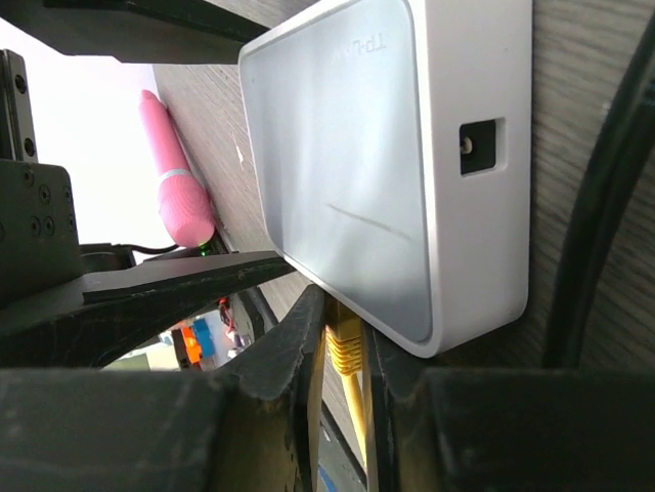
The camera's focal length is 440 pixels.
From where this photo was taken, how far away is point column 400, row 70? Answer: 6.9 centimetres
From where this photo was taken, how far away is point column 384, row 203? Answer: 8.4 centimetres
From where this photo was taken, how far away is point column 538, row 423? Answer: 3.0 centimetres
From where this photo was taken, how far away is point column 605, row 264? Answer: 7.1 centimetres
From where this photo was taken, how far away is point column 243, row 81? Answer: 14.5 centimetres
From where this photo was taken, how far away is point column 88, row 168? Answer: 61.3 centimetres
